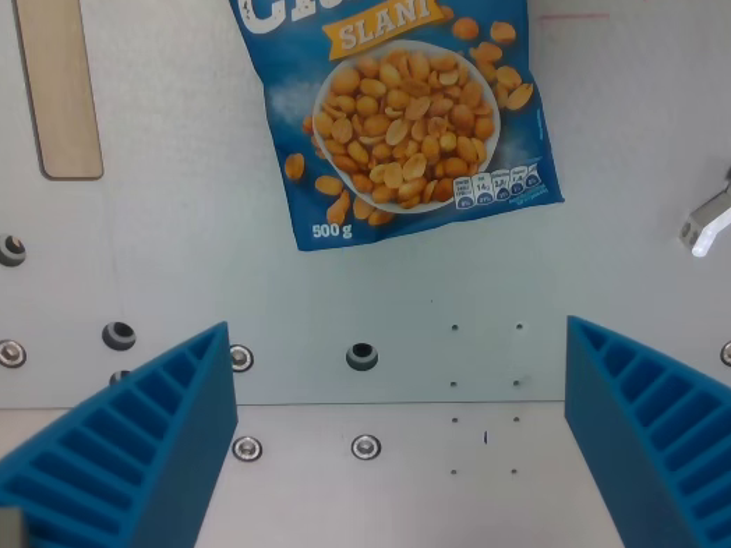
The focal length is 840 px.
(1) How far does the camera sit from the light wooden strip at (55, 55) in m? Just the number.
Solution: 0.417
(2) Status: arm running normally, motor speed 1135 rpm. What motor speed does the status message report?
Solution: The status message reports a motor speed of 1135 rpm.
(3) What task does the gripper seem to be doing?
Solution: Approaching a snack bag, perhaps to pick it up
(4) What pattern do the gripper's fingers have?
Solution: Slanted ridges with dark gaps
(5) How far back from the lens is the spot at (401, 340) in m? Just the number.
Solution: 0.480
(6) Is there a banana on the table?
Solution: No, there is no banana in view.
